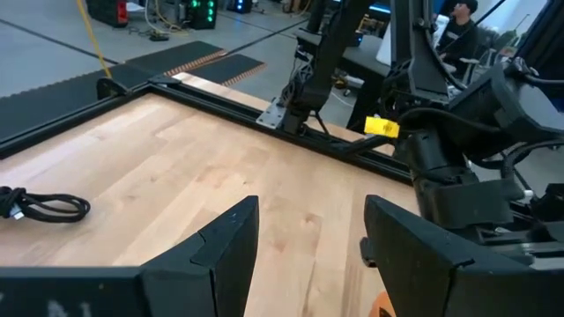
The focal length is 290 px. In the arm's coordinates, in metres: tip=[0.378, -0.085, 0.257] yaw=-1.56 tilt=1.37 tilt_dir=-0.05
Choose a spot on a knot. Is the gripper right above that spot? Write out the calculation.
Knot: at (11, 195)
Where the gripper would land: below the image
Gap right in the image ≈ -0.285 m
Gap up in the image ≈ 0.180 m
Image right, in the arm's axes = (cos(yaw), sin(yaw)) = (cos(-1.56), sin(-1.56)) = (0.011, -1.000)
Image up, in the arm's axes = (-sin(yaw), cos(yaw)) = (1.000, 0.011)
Move = gap right · image right + gap up · image up = -0.285 · (0.011, -1.000) + 0.180 · (1.000, 0.011) = (0.177, 0.287) m
Goal = tip + move = (0.378, -0.085) + (0.177, 0.287) = (0.555, 0.202) m
Length of the move = √(0.177² + 0.287²) = 0.337 m
Lined up (within 0.02 m)? 0.337 ≥ 0.02, so no
